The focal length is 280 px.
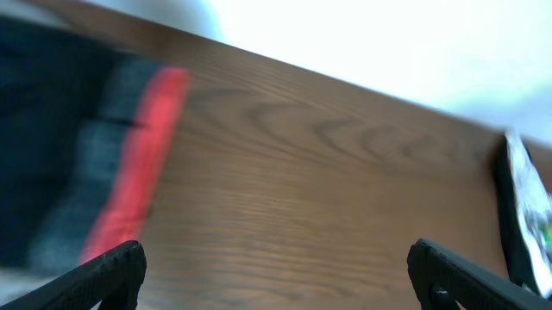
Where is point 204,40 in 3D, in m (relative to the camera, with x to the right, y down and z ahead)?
(-0.107, -0.165, 0.403)

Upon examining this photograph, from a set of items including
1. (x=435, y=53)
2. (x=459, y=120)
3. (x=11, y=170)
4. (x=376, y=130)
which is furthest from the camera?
(x=459, y=120)

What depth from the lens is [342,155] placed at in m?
0.47

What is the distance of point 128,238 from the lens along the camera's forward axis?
247 millimetres

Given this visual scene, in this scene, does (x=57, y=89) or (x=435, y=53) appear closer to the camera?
(x=57, y=89)

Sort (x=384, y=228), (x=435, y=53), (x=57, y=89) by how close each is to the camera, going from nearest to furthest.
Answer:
(x=57, y=89) < (x=435, y=53) < (x=384, y=228)

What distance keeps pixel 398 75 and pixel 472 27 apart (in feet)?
0.43

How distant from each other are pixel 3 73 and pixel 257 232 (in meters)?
0.30

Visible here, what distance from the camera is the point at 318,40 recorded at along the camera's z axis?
15.91 inches

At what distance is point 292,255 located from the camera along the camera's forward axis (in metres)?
0.39

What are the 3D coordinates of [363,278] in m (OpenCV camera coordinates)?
(0.133, 0.194, 0.438)

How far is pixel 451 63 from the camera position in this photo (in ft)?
1.44

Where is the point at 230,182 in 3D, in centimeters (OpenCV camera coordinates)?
(-6.5, 3.7, 37.7)

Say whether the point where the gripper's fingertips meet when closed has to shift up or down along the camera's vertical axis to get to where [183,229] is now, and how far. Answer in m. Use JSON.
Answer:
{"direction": "down", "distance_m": 0.057}

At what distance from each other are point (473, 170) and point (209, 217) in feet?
1.93

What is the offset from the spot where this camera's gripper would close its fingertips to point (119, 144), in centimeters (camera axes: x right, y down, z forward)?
(-14.6, -4.4, 16.1)

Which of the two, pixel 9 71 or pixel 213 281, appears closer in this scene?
pixel 9 71

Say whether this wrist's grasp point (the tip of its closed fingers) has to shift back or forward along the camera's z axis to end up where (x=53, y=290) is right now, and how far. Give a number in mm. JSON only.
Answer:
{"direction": "back", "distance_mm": 35}

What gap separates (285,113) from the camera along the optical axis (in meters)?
0.44

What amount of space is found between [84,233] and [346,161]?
0.37 meters

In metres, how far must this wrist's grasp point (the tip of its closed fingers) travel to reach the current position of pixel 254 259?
0.29

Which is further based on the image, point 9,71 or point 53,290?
point 9,71

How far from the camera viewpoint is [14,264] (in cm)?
21.2

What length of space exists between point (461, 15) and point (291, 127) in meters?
0.26

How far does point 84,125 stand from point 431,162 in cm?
57.9

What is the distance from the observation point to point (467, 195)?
0.59 metres

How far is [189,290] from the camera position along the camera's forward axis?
0.33 m
